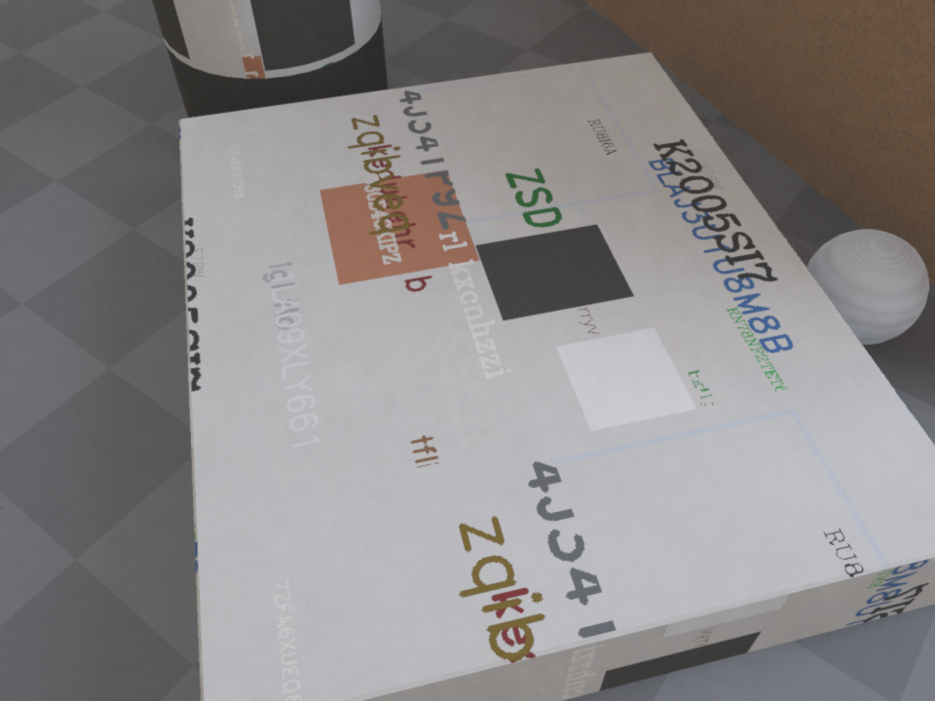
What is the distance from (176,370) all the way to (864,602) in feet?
0.696

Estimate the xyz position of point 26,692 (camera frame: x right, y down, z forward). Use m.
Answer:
(-0.110, 0.085, 0.209)

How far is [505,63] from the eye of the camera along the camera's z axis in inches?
15.46

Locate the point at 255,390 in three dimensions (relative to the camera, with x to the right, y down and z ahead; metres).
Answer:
(-0.056, 0.011, 0.223)

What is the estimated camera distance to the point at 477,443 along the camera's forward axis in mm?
212

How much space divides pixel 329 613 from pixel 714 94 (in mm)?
285

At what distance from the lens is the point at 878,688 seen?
0.208 metres

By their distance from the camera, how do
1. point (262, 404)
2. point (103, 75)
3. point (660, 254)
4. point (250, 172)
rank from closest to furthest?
point (262, 404)
point (660, 254)
point (250, 172)
point (103, 75)

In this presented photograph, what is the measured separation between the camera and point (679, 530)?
0.196 meters

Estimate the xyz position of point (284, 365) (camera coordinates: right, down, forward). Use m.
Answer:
(-0.050, 0.004, 0.229)

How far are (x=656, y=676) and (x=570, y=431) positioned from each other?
64 millimetres

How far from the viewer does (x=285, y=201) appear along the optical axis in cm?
27.3

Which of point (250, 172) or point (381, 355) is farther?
point (250, 172)

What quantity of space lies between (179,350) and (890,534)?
21.7 cm

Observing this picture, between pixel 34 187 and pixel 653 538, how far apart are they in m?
0.281

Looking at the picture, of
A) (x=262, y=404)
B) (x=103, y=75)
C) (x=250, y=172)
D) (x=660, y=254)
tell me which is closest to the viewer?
(x=262, y=404)

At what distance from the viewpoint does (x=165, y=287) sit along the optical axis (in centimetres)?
30.0

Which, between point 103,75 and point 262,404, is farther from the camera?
point 103,75

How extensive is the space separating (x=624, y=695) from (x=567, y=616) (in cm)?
4.1

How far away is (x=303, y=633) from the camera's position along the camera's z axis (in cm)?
18.1

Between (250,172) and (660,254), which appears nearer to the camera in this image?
(660,254)

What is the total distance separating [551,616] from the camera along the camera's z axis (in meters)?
0.183

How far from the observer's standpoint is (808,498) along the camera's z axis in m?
0.201
